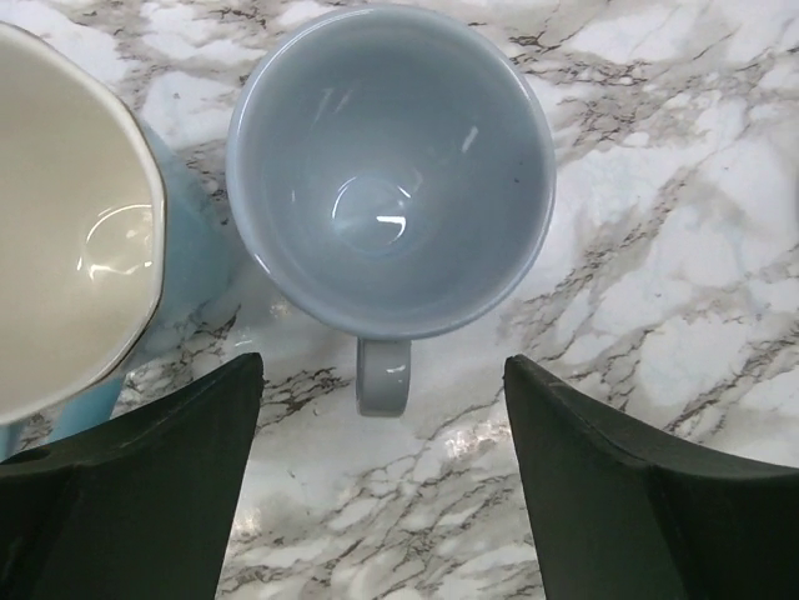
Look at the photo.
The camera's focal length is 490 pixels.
**Question:** The light blue cream-lined mug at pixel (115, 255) sits toward which compass direction, west or east, if this photo was taken with the camera level and looking north?
**Answer:** west

**Question:** If the gripper was sweeping rightward in the camera view to line up with the light blue cream-lined mug and stopped now, which describes its error, stopped short or overshot?
**Answer:** overshot

**Question:** Which of the handle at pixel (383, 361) or the light blue cream-lined mug would a ball rolled straight from the camera at constant speed hit first, if aimed at each in turn?
**Answer:** the handle

**Question:** Rejecting the object shown higher in the frame, which of the handle or the light blue cream-lined mug would be chosen?
**Answer:** the handle

